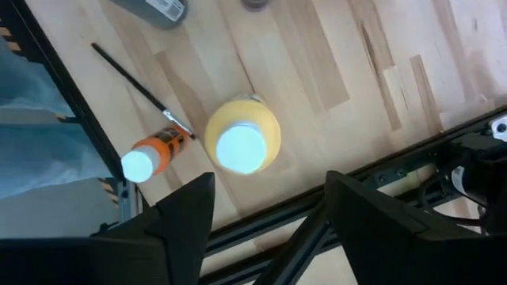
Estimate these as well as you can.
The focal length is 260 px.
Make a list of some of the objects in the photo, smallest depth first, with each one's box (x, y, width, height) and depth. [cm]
- yellow bottle: [204, 93, 77, 82]; 13.6 cm
- orange bottle: [121, 125, 68, 58]; 21.1 cm

